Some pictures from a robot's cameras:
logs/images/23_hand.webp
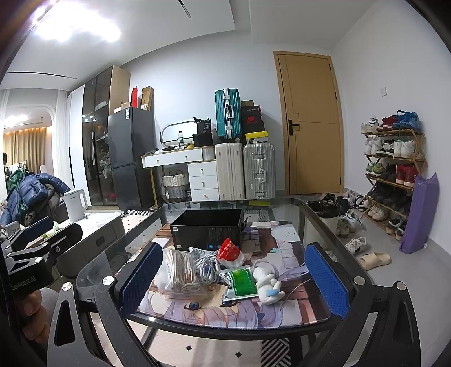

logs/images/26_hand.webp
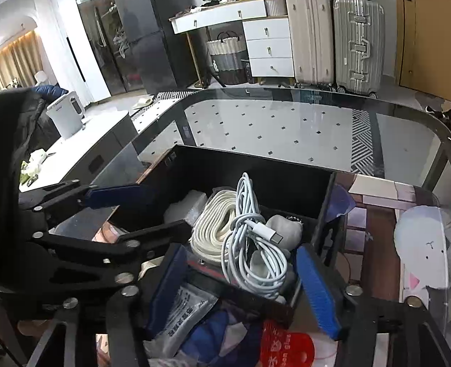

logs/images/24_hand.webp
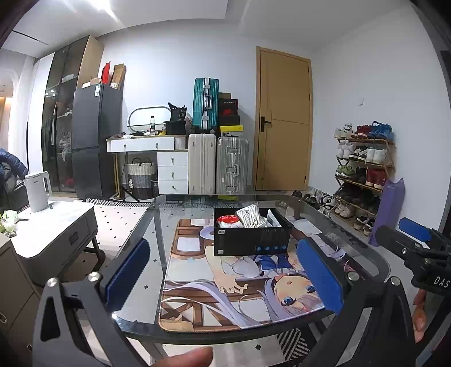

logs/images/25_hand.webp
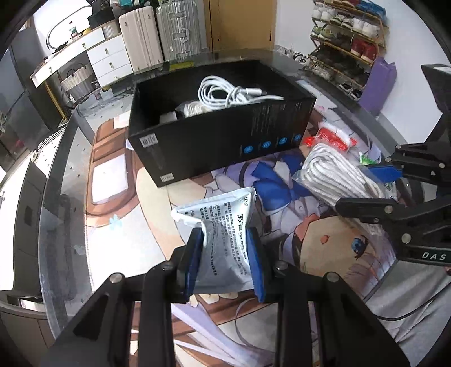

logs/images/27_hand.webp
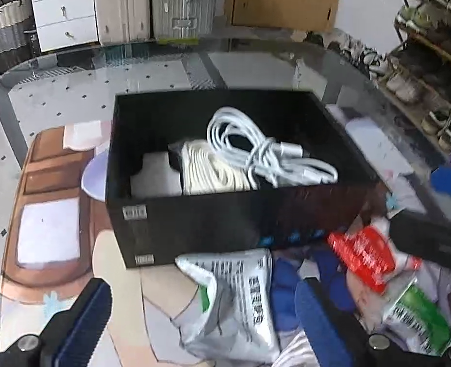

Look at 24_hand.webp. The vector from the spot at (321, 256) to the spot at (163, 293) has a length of 0.3 m.
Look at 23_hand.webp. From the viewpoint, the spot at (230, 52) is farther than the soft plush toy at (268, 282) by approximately 1.6 m.
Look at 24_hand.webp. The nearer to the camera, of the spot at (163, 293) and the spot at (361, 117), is the spot at (163, 293).
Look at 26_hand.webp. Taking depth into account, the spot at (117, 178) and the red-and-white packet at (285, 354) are 0.4 m apart.
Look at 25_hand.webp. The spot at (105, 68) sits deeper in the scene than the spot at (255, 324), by 0.9 m.
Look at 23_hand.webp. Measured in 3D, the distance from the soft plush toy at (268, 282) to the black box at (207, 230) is 0.2 m.
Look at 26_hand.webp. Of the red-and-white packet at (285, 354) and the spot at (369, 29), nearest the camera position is the red-and-white packet at (285, 354).
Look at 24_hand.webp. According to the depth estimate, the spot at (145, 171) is 1.9 m from the camera.
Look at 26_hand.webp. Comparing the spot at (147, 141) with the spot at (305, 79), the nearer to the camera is the spot at (147, 141).
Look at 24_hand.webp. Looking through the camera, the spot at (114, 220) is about 1.4 m away.
